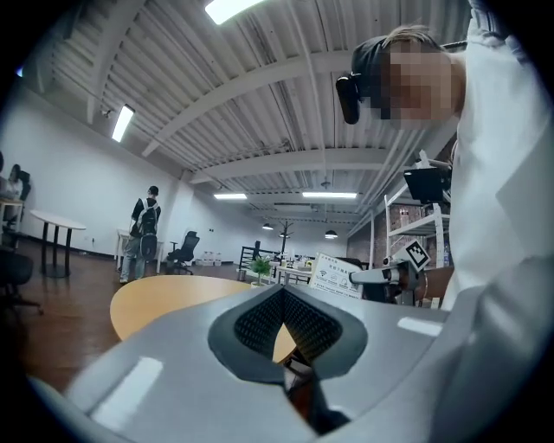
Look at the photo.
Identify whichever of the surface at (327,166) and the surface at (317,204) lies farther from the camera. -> The surface at (317,204) is more distant.
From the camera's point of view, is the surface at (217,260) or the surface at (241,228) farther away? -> The surface at (241,228) is further.
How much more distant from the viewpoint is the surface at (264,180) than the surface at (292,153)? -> About 1.39 meters further away.
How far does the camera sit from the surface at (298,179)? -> I'd say 3.58 meters.
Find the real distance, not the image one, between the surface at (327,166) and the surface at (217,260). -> Close to 5.10 meters.
